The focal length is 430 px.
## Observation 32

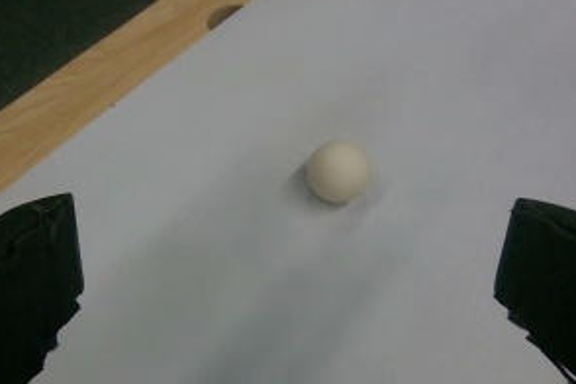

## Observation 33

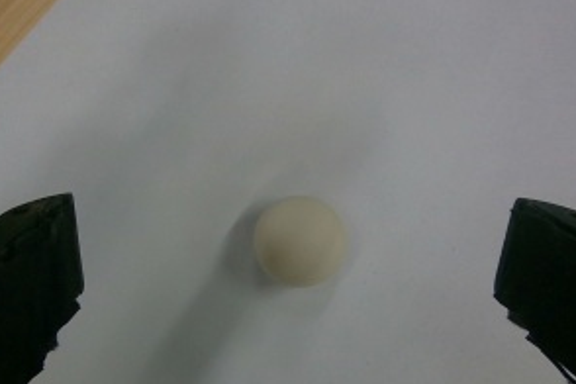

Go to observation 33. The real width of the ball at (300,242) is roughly 3.9 cm.
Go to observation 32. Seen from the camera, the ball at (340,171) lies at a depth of 25.8 cm.
